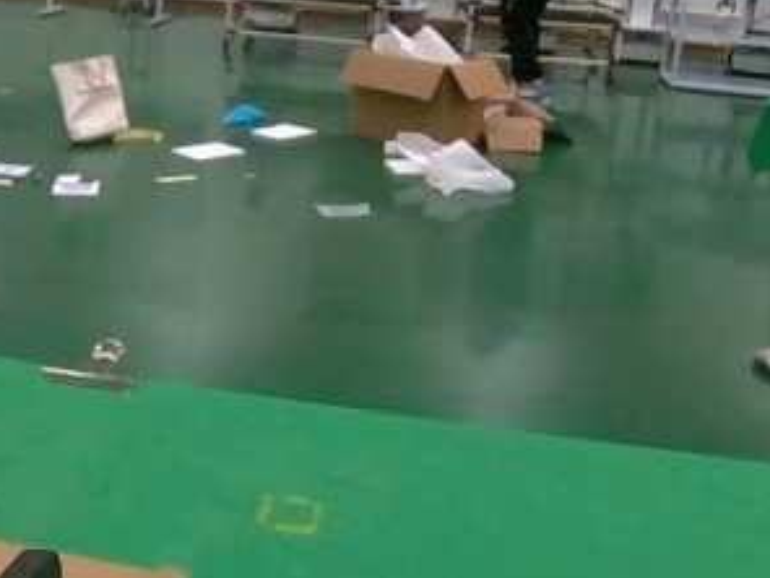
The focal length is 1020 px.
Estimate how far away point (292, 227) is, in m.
3.340
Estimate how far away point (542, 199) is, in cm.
378.6
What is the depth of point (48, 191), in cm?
347.0
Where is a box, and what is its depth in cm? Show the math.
Position in the image: (396, 92)
Edges: (350, 93), (485, 104)
Apparent span = √((485 - 350)² + (104 - 93)²) = 135 px
Real span ≈ 57.5 cm
Distance = focal length · real span / apparent span = 1020 · 57.5 / 135 = 434.4 cm
